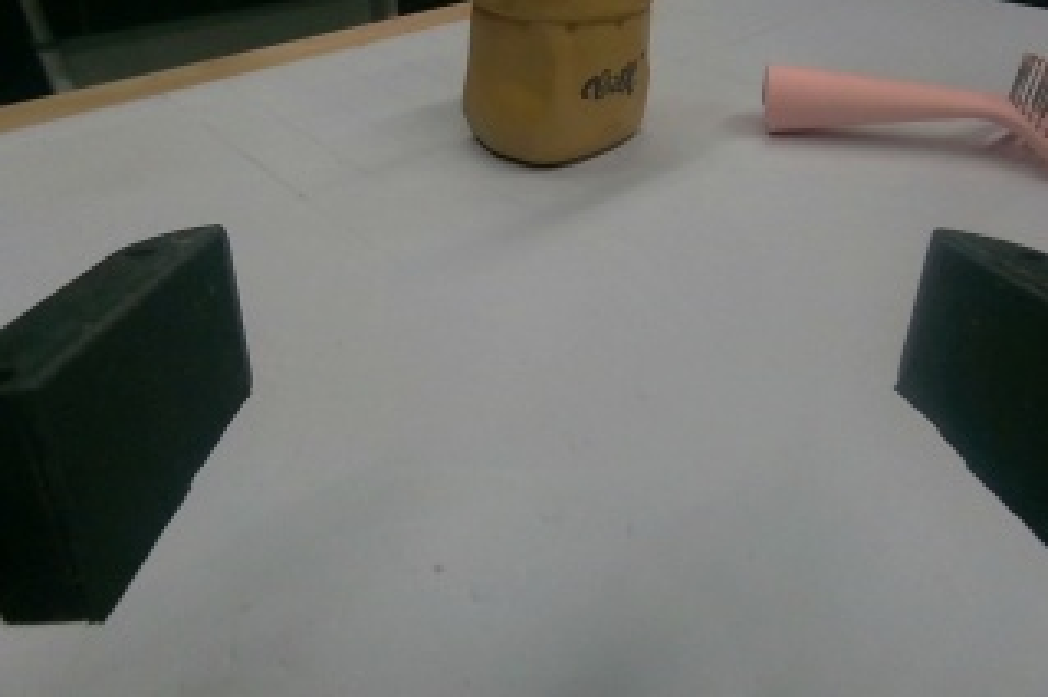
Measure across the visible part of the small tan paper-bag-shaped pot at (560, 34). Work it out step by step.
Physical size ≈ 7.2 cm
Edges: (470, 44), (644, 55)
Apparent size = sqrt((644 - 470)^2 + (55 - 44)^2) = 174 px
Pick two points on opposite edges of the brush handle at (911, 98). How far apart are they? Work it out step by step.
Physical size ≈ 10.2 cm
Edges: (763, 98), (1003, 98)
Apparent size = 1003 - 763 = 240 px
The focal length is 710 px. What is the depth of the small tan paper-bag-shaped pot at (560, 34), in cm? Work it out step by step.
Depth = focal length * physical size / apparent size = 710 * 7.2 / 174 = 29.4 cm
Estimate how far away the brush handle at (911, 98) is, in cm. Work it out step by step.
Depth = focal length * physical size / apparent size = 710 * 10.2 / 240 = 30.2 cm
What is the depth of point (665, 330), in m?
0.215
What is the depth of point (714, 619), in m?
0.141
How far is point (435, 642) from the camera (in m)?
0.137
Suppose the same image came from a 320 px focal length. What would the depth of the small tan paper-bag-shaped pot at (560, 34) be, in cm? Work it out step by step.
Depth = focal length * physical size / apparent size = 320 * 7.2 / 174 = 13.2 cm
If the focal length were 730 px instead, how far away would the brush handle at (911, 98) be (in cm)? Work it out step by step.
Depth = focal length * physical size / apparent size = 730 * 10.2 / 240 = 31.0 cm
